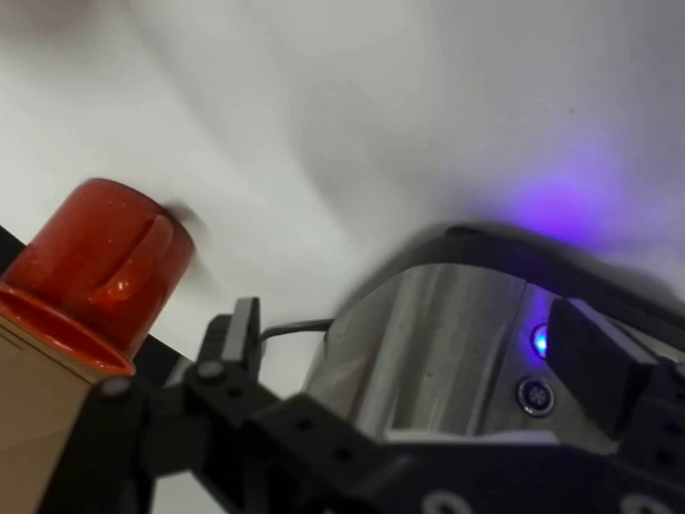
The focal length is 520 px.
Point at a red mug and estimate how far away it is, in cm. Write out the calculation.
Location: (84, 288)
Edges: (35, 237), (163, 305)
Apparent size = sqrt((163 - 35)^2 + (305 - 237)^2) = 145 px
True size ≈ 7.5 cm
Distance = focal length * true size / apparent size = 520 * 7.5 / 145 = 26.9 cm
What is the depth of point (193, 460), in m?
0.115
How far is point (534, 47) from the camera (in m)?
0.136
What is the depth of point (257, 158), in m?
0.221
